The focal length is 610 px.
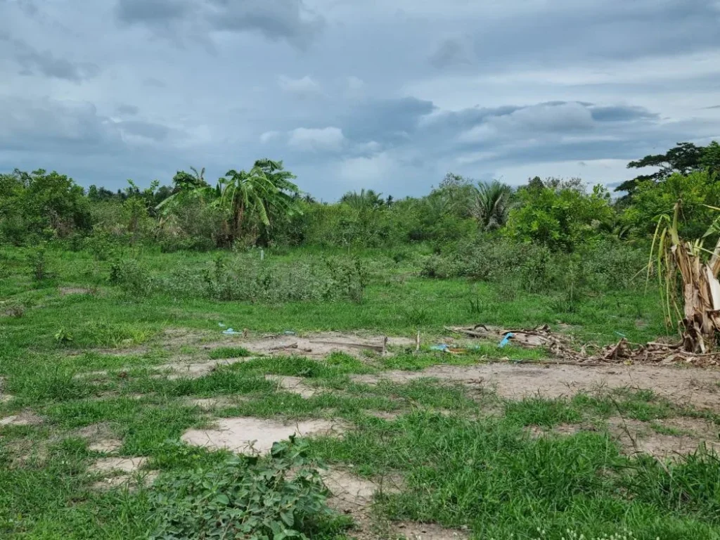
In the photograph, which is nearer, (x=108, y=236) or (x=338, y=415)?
(x=338, y=415)

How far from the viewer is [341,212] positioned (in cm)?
2672

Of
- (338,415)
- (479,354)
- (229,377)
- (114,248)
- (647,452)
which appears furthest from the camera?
(114,248)

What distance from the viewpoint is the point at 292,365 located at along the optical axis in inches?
265

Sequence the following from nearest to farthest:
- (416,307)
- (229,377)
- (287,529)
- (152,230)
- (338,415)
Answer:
1. (287,529)
2. (338,415)
3. (229,377)
4. (416,307)
5. (152,230)

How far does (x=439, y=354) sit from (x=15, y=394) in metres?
4.65

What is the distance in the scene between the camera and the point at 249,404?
5371mm

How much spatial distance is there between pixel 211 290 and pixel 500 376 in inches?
305

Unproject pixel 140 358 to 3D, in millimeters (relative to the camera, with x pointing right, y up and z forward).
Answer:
(-2651, -1073, 7402)

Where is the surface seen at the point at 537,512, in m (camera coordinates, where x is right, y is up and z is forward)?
(0.97, -1.33, 3.36)

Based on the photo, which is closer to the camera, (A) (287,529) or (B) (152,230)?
(A) (287,529)

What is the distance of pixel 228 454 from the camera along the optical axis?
4.18 m

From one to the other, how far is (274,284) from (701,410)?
354 inches

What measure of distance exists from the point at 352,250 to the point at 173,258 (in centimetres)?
670

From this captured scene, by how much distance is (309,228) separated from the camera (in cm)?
2536

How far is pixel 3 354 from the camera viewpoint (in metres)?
7.50

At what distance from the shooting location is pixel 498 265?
16.1 m

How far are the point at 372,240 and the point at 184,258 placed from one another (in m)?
8.09

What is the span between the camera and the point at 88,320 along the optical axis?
9.62 metres

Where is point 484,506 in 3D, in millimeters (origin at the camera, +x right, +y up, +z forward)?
(696, -1327, 3441)

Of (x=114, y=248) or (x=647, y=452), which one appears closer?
(x=647, y=452)

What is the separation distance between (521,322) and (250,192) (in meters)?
14.9

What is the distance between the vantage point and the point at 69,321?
958cm
